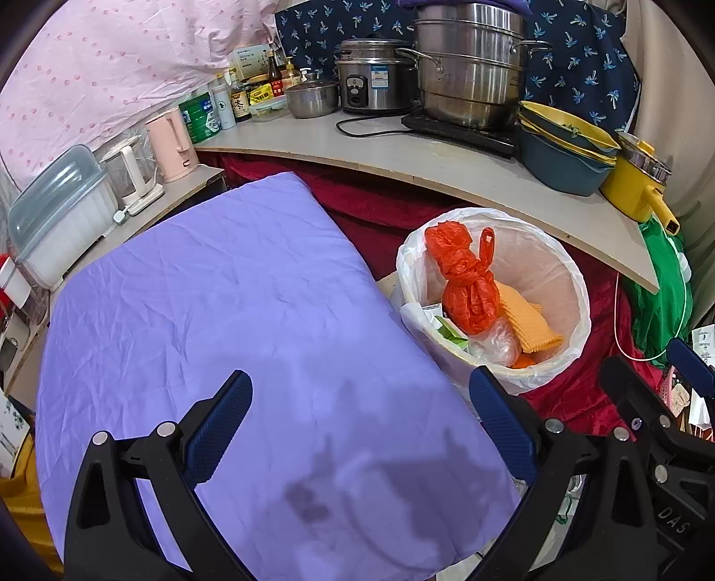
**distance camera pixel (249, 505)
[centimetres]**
17 cm.

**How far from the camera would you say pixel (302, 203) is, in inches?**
18 in.

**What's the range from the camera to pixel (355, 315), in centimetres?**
31 cm.

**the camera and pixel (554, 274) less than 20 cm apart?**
No.

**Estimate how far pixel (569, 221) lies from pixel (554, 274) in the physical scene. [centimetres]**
12 cm.

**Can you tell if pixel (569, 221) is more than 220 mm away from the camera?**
Yes.

